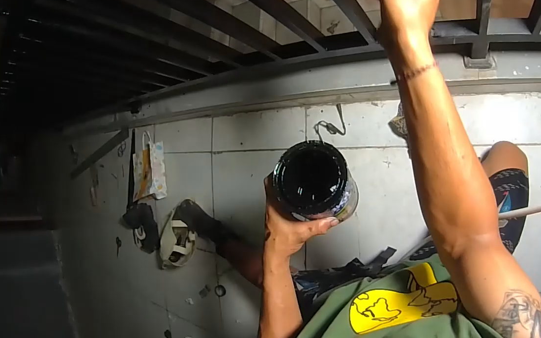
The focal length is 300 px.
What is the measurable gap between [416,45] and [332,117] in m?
0.629

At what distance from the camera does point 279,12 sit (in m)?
0.443

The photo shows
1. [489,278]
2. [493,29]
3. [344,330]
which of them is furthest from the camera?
[493,29]

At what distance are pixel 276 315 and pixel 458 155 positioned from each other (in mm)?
324

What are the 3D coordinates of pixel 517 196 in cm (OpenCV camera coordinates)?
(48.2, 6.2, 45.0)

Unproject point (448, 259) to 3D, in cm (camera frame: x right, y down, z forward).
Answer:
(19.1, 10.2, 28.0)

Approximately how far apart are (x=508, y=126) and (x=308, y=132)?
0.583 metres

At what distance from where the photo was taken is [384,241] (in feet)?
2.579

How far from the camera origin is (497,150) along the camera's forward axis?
1.720ft

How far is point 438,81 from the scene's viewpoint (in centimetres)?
23.7

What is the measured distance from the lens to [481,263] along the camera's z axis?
0.724ft

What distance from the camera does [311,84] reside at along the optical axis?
2.524ft

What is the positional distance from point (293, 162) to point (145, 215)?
3.983 feet

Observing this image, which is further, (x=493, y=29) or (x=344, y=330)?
(x=493, y=29)

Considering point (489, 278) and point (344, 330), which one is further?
point (344, 330)

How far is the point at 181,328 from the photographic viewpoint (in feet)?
4.448

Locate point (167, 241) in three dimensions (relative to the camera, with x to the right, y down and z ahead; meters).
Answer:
(-0.404, 0.284, 1.115)

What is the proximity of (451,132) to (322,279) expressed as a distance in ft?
1.646

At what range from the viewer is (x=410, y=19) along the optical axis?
22.3 centimetres

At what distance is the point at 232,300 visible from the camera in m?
1.130

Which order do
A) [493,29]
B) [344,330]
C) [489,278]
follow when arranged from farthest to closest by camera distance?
[493,29] > [344,330] > [489,278]

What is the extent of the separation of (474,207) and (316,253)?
0.700 meters

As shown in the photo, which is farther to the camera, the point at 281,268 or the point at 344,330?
the point at 281,268
